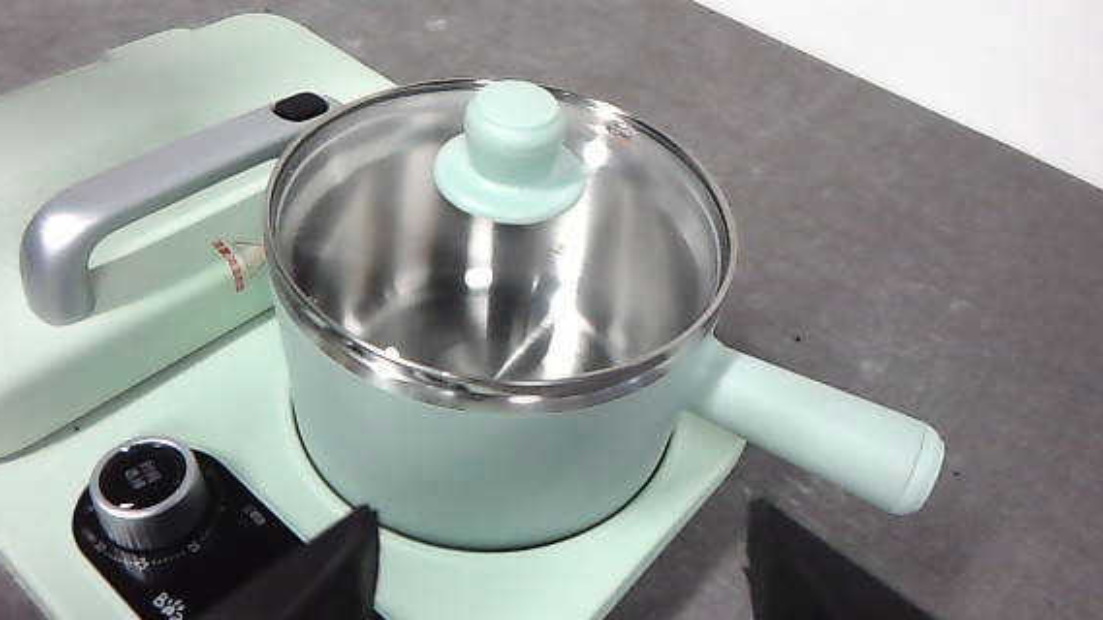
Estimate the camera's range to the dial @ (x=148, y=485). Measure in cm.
28.6 centimetres
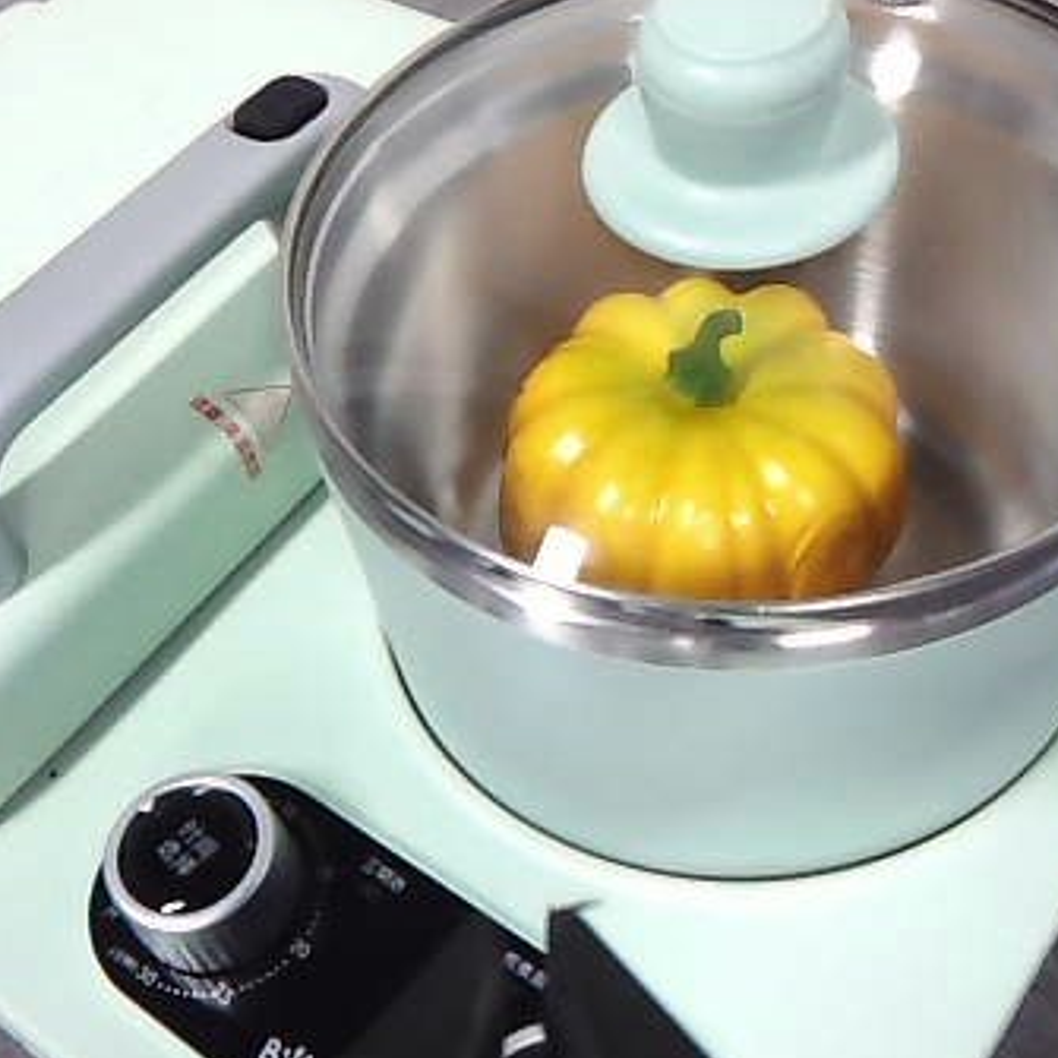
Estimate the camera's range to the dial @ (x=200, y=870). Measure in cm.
26.2 centimetres
